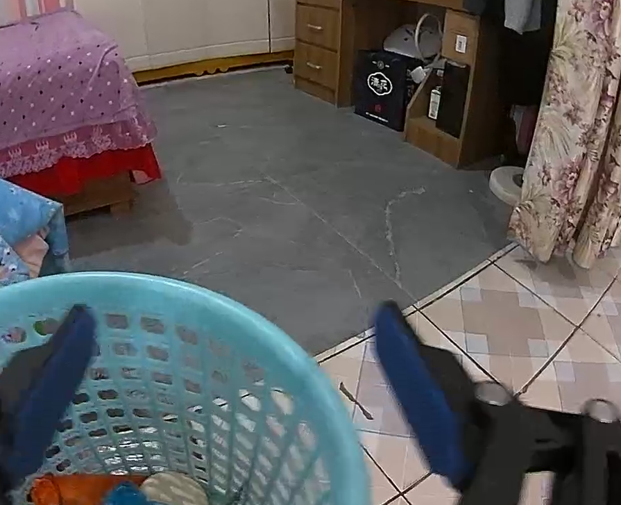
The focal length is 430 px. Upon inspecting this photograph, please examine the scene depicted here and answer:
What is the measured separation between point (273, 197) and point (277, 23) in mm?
1696

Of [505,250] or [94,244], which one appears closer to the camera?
[94,244]

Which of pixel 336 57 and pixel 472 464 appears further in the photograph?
pixel 336 57

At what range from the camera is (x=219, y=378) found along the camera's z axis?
0.785 feet

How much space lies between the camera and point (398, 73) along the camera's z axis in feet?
5.41

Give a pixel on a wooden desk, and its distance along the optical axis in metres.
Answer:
[370,26], 1.750 metres

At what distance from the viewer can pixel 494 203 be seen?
4.272ft

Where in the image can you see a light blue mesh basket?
(252, 339)

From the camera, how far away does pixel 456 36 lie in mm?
1279

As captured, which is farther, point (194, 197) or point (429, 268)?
point (194, 197)

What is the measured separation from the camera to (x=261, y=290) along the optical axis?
3.153ft

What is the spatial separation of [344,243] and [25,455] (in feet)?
3.50

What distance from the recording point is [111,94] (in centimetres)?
88.0

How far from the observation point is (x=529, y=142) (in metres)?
1.41

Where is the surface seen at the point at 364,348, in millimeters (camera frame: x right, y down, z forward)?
(112, 192, 843)

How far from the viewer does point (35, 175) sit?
2.886 ft

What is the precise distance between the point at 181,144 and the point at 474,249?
1118 mm

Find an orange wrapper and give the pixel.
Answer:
(85, 495)

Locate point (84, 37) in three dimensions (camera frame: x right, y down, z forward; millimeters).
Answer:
(-597, -575, 930)

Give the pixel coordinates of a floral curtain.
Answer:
[592,68]

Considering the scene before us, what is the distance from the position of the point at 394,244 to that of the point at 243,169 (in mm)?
595
